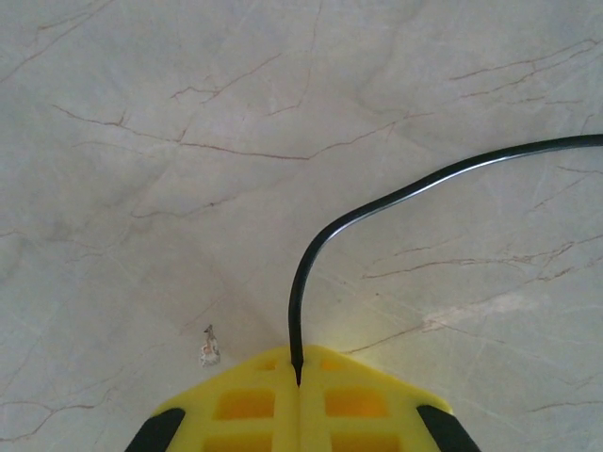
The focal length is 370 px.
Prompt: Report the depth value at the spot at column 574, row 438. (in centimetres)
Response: 9.4 cm, roughly.

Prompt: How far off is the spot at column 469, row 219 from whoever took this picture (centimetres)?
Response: It's about 8.6 cm away.

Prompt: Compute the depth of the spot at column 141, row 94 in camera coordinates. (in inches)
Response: Its depth is about 3.3 in.

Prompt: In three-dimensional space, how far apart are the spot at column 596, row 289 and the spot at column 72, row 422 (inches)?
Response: Roughly 5.5 in in a straight line.

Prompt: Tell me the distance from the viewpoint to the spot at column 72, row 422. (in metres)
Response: It's roughly 0.101 m from the lens.

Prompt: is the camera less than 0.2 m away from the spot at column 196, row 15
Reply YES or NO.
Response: YES.

